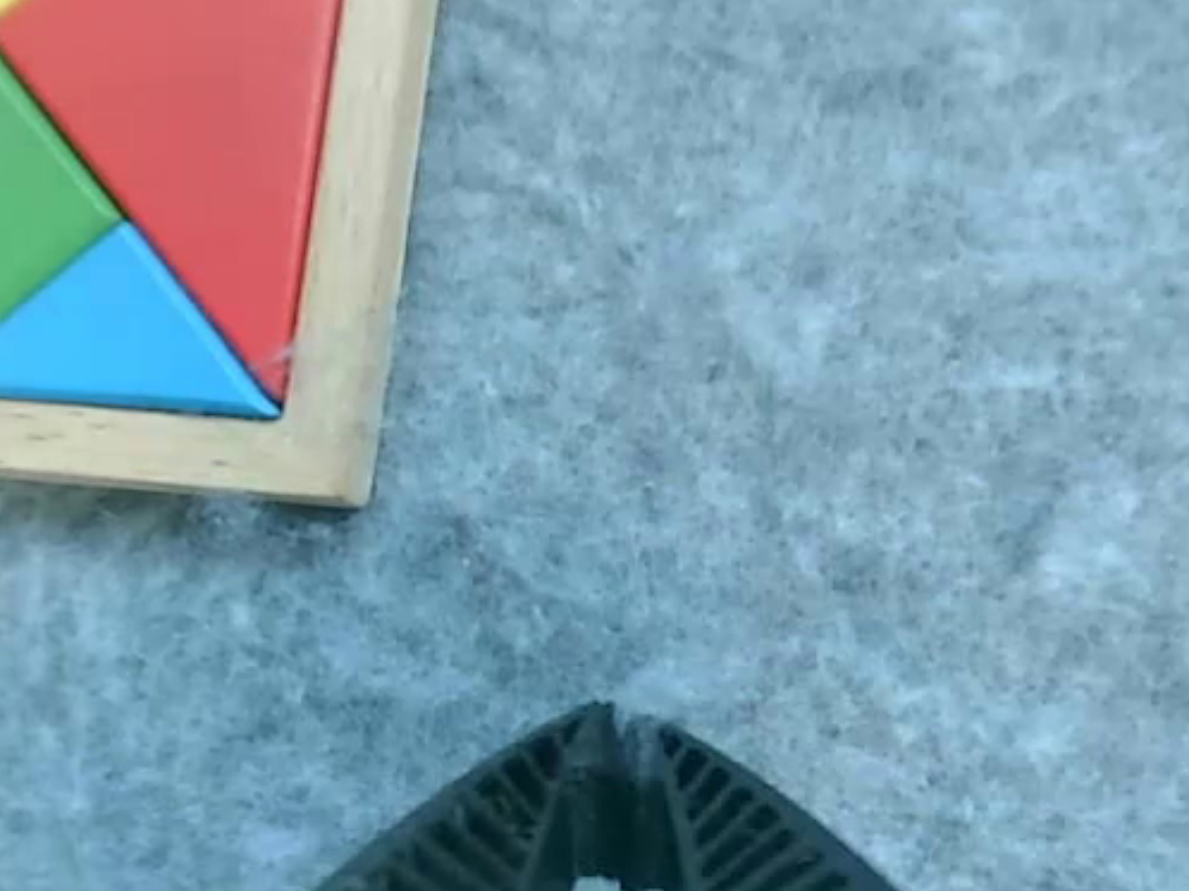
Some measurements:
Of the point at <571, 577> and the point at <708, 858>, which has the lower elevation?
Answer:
the point at <571, 577>
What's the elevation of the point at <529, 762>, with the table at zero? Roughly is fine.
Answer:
roughly 2 cm
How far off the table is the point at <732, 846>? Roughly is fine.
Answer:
roughly 3 cm
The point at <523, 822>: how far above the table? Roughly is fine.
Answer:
roughly 3 cm
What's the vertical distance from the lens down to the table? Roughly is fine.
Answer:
roughly 14 cm
